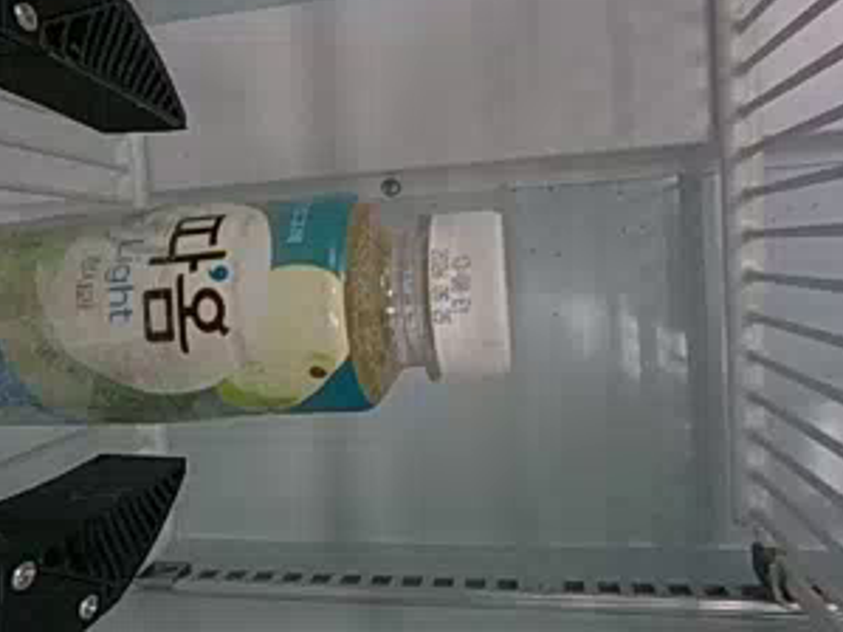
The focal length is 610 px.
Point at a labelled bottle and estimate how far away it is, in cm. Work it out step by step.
Position in the image: (195, 311)
Endpoints: (190, 207), (202, 415)
Apparent size = √((202 - 190)² + (415 - 207)²) = 208 px
True size ≈ 5.0 cm
Distance = focal length × true size / apparent size = 610 × 5.0 / 208 = 14.7 cm
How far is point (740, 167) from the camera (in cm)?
25.0
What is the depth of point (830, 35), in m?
0.25
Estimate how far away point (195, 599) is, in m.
0.28
